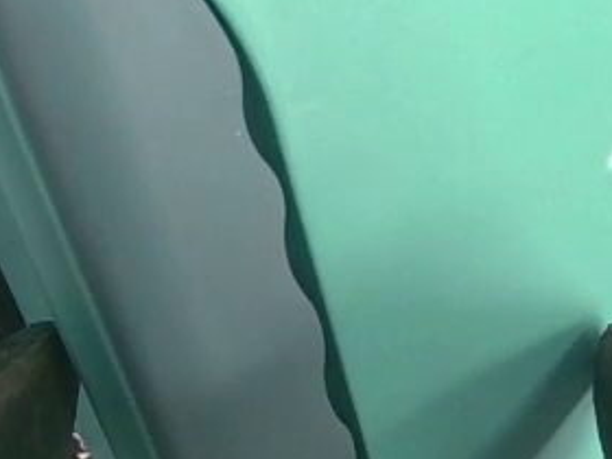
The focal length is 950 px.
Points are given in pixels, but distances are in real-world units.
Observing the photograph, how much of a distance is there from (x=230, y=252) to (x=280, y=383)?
19 mm

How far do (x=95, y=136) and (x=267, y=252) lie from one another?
2.5 centimetres

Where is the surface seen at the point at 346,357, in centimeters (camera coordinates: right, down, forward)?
(0.5, 1.6, 12.1)

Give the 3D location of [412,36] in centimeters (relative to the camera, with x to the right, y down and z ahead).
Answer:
(1.3, -2.3, 11.2)

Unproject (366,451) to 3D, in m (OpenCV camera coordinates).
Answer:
(0.008, 0.030, 0.127)

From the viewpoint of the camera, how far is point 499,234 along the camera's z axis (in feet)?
0.420

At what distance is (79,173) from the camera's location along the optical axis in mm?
100

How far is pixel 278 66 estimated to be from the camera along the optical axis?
0.105m

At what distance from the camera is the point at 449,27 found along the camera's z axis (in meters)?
0.115

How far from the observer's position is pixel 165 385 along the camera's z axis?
111 millimetres

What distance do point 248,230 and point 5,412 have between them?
0.129 feet

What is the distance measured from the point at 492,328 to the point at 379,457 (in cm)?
2.4

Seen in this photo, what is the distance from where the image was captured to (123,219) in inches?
4.06

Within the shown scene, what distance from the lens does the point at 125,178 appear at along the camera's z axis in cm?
10.1

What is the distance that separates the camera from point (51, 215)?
10.5cm

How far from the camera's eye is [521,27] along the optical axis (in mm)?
120
